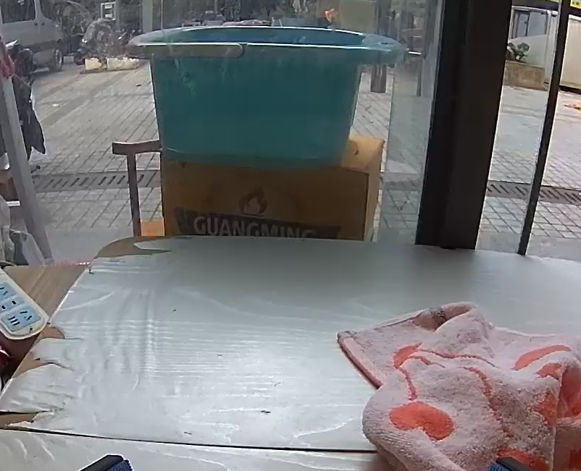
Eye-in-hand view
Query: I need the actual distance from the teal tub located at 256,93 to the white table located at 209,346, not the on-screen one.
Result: It's about 34.3 centimetres.
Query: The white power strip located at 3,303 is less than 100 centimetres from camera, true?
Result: Yes
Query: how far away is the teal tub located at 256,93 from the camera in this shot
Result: 64.4 centimetres from the camera.
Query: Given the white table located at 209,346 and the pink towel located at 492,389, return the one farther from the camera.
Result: Farther: the white table
